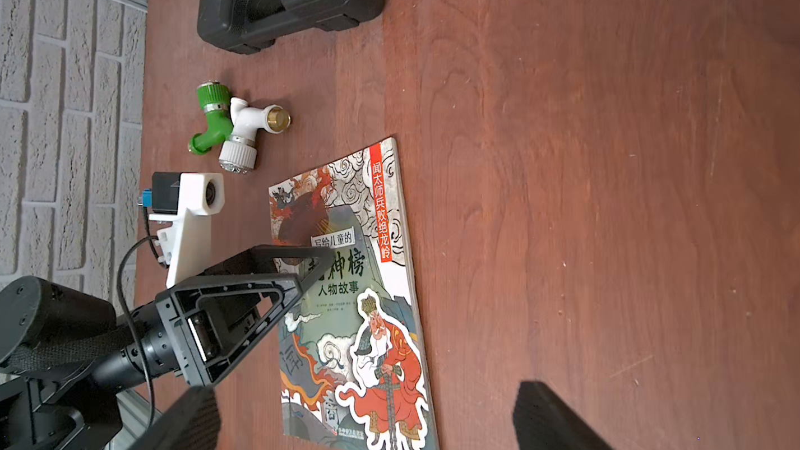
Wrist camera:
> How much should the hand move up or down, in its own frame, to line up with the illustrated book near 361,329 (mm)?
155 mm down
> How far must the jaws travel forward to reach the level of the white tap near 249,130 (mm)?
About 349 mm
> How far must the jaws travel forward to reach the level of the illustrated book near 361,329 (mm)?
About 179 mm
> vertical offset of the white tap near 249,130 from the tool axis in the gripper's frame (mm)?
45 mm down
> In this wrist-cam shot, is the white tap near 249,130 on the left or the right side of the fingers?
Left
